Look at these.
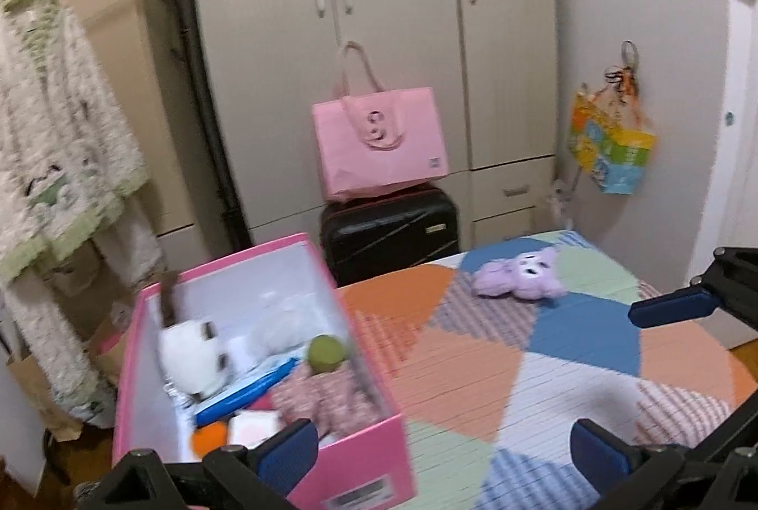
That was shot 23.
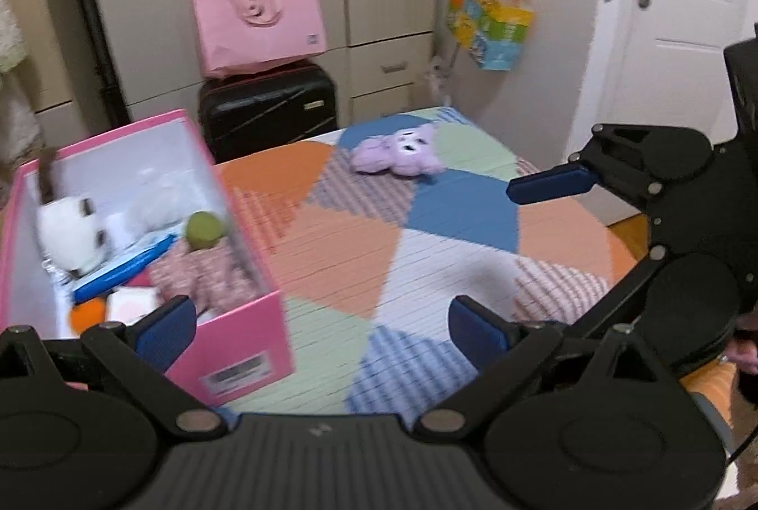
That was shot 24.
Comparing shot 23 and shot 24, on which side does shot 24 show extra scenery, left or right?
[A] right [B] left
A
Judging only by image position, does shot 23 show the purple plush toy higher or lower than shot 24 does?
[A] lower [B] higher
A
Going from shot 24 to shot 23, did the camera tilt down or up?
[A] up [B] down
A
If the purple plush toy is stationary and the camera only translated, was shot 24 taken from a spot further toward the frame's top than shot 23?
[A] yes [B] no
B
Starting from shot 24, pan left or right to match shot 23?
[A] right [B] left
B
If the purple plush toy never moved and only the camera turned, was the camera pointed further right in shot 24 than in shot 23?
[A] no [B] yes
B
